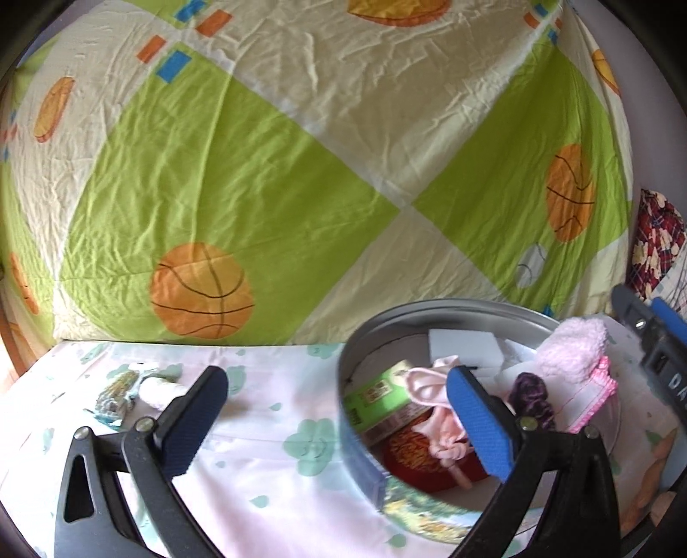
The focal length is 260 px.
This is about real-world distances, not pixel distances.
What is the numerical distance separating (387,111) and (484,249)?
214mm

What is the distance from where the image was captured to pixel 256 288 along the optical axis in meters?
0.30

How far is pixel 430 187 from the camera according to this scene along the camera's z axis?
0.861 feet

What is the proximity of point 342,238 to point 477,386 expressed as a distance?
22.2 centimetres

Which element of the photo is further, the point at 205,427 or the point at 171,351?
the point at 171,351

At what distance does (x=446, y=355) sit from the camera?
261mm

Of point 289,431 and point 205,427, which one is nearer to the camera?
point 205,427

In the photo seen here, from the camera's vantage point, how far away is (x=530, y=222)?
0.29 metres

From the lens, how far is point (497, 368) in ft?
0.79

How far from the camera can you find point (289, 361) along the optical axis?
31.1cm

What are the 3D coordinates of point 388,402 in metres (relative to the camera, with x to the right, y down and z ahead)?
(0.038, 0.079, 0.175)

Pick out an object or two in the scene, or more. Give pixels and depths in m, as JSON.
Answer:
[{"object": "cloud-print sheet", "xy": [256, 450], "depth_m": 0.191}]

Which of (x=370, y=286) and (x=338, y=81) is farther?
(x=370, y=286)

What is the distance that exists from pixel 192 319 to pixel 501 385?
1.220 ft

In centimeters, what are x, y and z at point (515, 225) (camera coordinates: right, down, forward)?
(24.9, -9.4, 29.2)

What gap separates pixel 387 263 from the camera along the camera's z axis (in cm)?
31.0

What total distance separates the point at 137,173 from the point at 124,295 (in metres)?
0.17

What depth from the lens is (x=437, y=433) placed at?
0.14 m
